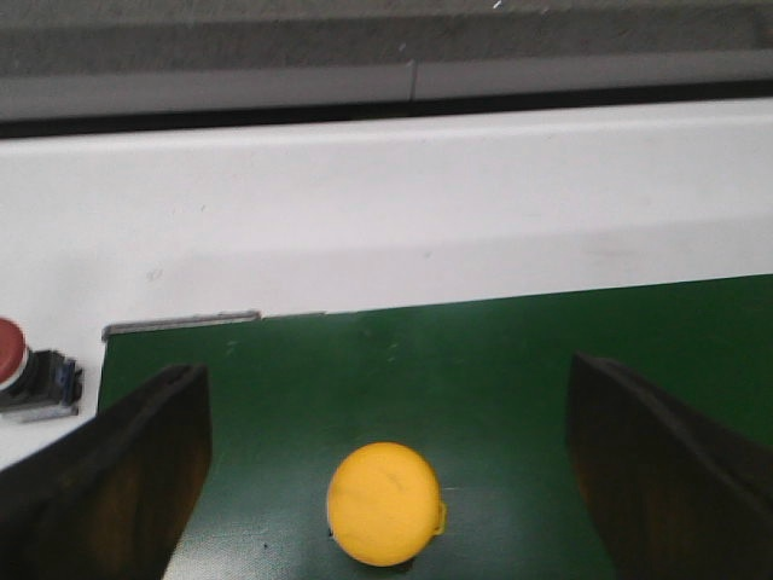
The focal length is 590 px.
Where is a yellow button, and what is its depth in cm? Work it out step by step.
Position in the image: (384, 506)
Endpoints: (328, 522), (438, 485)
Apparent size = sqrt((438 - 328)^2 + (522 - 485)^2) = 116 px
Actual size ≈ 4.5 cm
Distance from the camera = focal length * actual size / apparent size = 590 * 4.5 / 116 = 22.9 cm
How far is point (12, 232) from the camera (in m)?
0.404
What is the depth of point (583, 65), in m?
0.436
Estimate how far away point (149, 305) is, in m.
0.378
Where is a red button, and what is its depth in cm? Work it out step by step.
Position in the image: (12, 338)
Endpoints: (13, 323), (13, 375)
Apparent size = 375 - 323 = 52 px
Actual size ≈ 2.6 cm
Distance from the camera = focal length * actual size / apparent size = 590 * 2.6 / 52 = 29.5 cm
